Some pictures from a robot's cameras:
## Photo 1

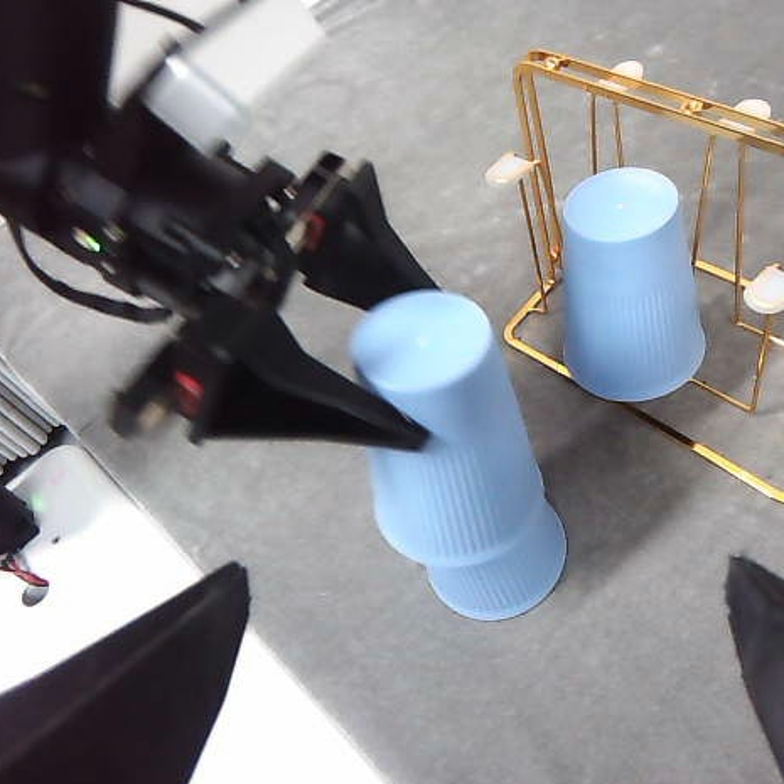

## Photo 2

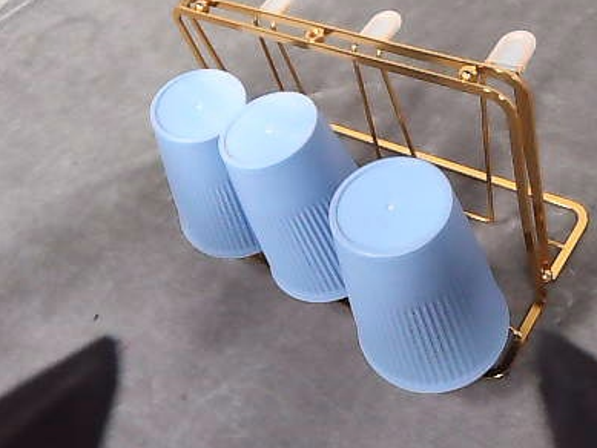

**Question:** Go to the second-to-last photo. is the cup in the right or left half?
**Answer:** Right.

